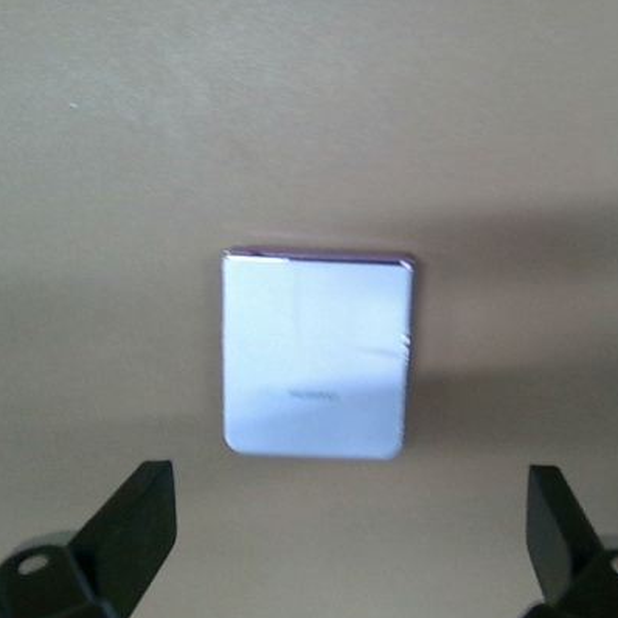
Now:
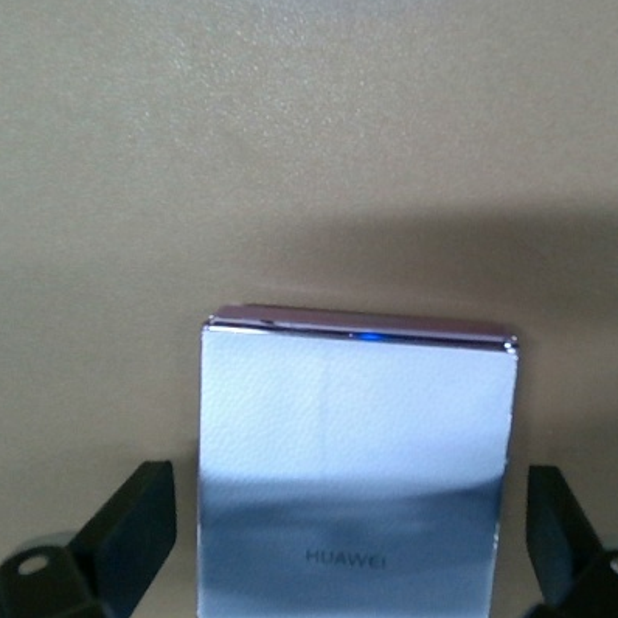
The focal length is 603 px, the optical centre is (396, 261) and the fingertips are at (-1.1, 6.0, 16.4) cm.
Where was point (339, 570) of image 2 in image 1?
[311, 406]
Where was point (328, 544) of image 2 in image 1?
[304, 389]
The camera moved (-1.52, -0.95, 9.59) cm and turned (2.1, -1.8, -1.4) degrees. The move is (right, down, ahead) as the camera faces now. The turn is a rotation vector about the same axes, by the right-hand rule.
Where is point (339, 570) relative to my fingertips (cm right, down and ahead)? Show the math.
Same point in image 1: (311, 406)
Lens distortion: small
Without the rotation = (311, 406) rotated by (-2.1, 1.8, 1.4) degrees = (326, 427)
Parallax in y = 427 - 570 = -143 px
Pixels from centre = 427 - 261 = 166 px
Depth = (focal length · move down - pixels from centre · move ahead) / parallax = (603 · (-0.95) - 166 · 9.59) / (-143) = (-572.85 - 1591.94) / (-143) = -2164.79 / (-143) = 15.1 cm
Right of the camera = (x - centre x) · depth / focal length = (339 - 396) · 15.1 / 603 = -1.4 cm
Down from the camera = (y - centre y) · depth / focal length = (570 - 261) · 15.1 / 603 = 7.7 cm
From the fingertips = (right, down, depth) - fingertips = (-1.4, 7.7, 15.1) - (-1.1, 6.0, 16.4) = (-0.3, 1.7, -1.3) cm
Between the fingers? maybe
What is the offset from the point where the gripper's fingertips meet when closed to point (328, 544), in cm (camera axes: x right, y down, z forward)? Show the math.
Same point in image 1: (304, 389)
Lens distortion: small
Without the rotation = (304, 389) rotated by (-2.1, 1.8, 1.4) degrees = (319, 410)
Parallax in y = 410 - 544 = -134 px
Pixels from centre = 410 - 261 = 149 px
Depth = (focal length · move down - pixels from centre · move ahead) / parallax = (603 · (-0.95) - 149 · 9.59) / (-134) = (-572.85 - 1428.91) / (-134) = -2001.76 / (-134) = 14.9 cm
Right of the camera = (x - centre x) · depth / focal length = (328 - 396) · 14.9 / 603 = -1.7 cm
Down from the camera = (y - centre y) · depth / focal length = (544 - 261) · 14.9 / 603 = 7.0 cm
From the fingertips = (right, down, depth) - fingertips = (-1.7, 7.0, 14.9) - (-1.1, 6.0, 16.4) = (-0.6, 1.0, -1.5) cm
Between the fingers? yes
